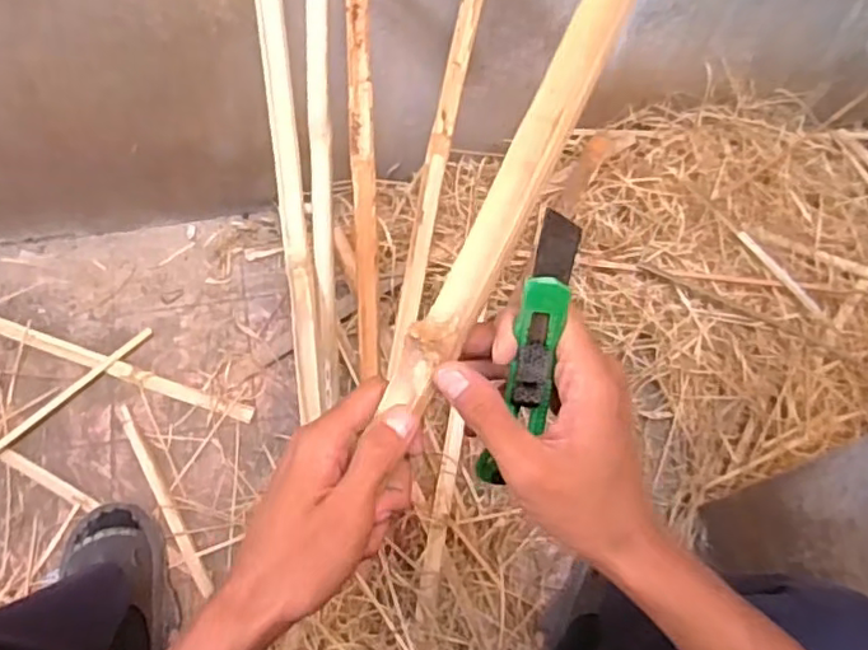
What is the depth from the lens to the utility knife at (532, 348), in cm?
36.0
